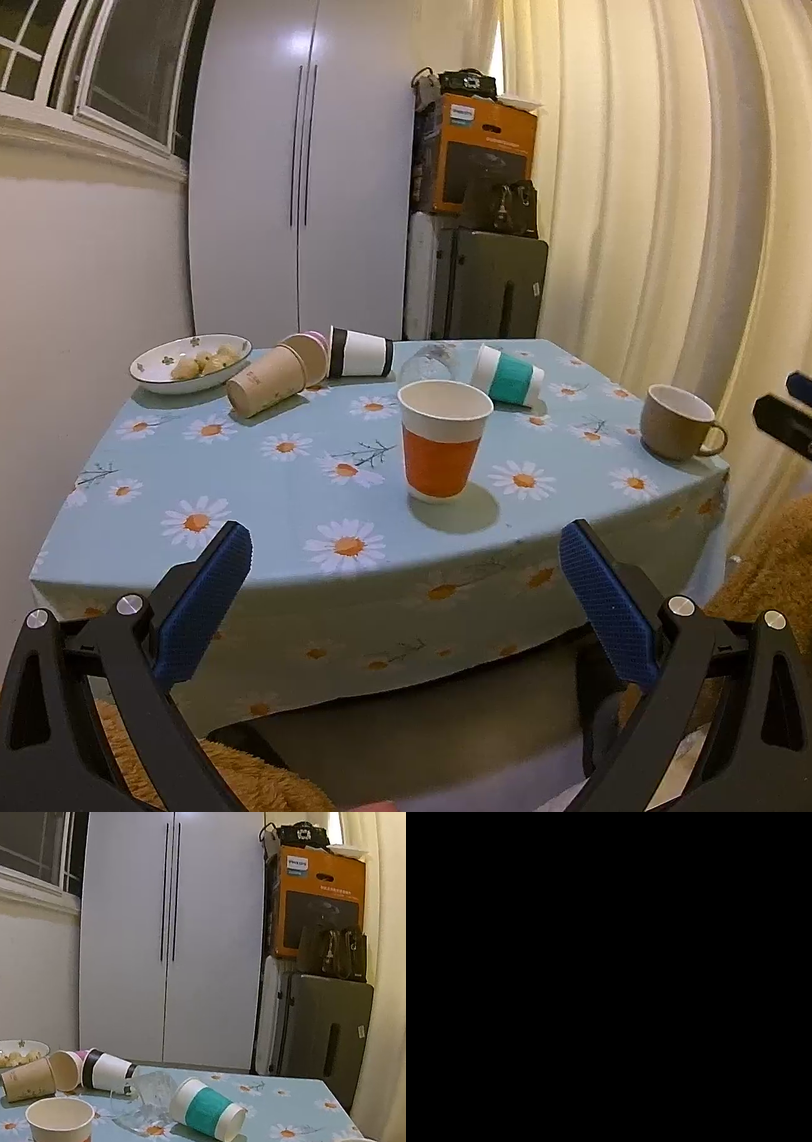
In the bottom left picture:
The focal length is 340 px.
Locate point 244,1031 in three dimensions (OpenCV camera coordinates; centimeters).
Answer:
(22.7, 29.5, 182.8)

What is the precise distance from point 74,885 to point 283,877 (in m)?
1.130

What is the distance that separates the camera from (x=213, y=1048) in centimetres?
183.6

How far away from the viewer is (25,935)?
1.294 metres

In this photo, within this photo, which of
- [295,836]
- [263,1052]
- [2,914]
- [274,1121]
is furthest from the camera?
[263,1052]

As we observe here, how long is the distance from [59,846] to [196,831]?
0.736 metres

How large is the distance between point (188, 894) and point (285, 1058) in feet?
3.253

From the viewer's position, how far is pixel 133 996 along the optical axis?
1830mm

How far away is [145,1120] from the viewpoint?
467 mm

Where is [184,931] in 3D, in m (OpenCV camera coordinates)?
(-0.099, -0.247, 1.806)

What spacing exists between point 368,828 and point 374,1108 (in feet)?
4.245

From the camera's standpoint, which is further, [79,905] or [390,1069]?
[79,905]

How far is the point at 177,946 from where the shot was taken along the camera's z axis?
1.812m

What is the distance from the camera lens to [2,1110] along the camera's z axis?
0.437 meters

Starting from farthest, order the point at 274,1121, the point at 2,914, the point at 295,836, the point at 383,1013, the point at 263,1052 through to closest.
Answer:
the point at 263,1052 > the point at 295,836 > the point at 383,1013 > the point at 2,914 > the point at 274,1121

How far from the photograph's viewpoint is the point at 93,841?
1.787m

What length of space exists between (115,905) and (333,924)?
1135mm

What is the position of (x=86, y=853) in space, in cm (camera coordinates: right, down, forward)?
(-64.0, -74.9, 179.2)

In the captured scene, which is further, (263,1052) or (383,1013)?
(263,1052)

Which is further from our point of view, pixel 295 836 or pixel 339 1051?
pixel 295 836

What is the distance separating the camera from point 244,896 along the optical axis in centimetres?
179.2

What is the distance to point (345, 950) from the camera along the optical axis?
51.56 inches

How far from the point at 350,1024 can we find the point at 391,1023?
0.580 feet
